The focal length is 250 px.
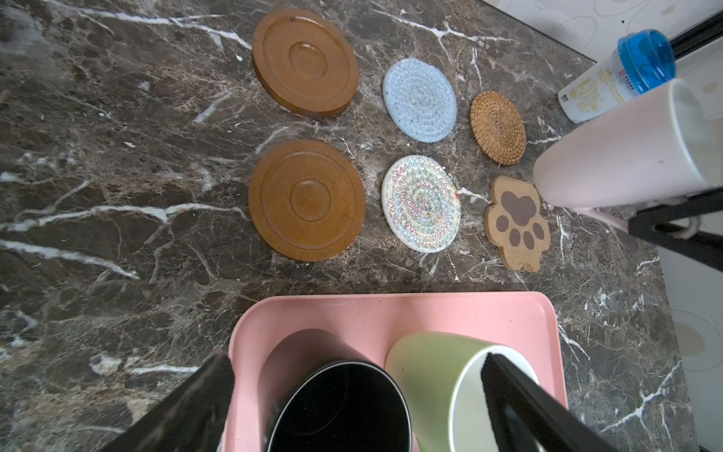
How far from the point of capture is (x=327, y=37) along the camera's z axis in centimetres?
27.4

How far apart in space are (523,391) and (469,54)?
43.0cm

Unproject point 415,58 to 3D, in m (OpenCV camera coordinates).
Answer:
(0.073, -0.200, 0.323)

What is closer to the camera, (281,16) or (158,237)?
(158,237)

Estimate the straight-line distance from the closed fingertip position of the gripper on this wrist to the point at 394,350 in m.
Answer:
0.157

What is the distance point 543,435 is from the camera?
67mm

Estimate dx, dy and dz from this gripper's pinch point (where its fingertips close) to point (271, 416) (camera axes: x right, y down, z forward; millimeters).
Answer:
(-44, 40, 33)

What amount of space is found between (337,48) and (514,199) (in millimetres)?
290

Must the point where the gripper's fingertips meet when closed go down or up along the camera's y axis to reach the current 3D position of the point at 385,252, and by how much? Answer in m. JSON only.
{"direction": "up", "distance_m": 0.024}

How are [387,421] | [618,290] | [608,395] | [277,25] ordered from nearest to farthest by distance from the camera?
1. [387,421]
2. [277,25]
3. [608,395]
4. [618,290]

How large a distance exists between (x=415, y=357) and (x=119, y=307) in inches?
8.72

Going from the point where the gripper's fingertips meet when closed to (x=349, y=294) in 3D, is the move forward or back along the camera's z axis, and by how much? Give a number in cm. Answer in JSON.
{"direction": "forward", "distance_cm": 13.6}

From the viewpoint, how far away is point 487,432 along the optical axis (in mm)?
193

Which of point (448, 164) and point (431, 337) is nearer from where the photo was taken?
point (431, 337)

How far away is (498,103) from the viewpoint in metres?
0.375

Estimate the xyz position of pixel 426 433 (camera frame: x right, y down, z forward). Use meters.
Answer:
(0.045, 0.128, 0.167)

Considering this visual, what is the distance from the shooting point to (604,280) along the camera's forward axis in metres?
0.406

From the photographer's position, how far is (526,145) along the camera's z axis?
0.389 m

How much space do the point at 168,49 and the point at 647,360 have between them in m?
0.752

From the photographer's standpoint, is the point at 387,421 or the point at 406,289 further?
the point at 406,289

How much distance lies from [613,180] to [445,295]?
0.579 ft

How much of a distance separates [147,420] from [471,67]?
462 mm

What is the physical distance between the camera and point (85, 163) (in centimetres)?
18.7

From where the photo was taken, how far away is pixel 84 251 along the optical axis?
17.8cm

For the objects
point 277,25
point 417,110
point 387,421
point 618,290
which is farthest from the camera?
point 618,290

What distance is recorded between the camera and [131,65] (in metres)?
0.209

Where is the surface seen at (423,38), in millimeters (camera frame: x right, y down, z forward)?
(89, -239, 345)
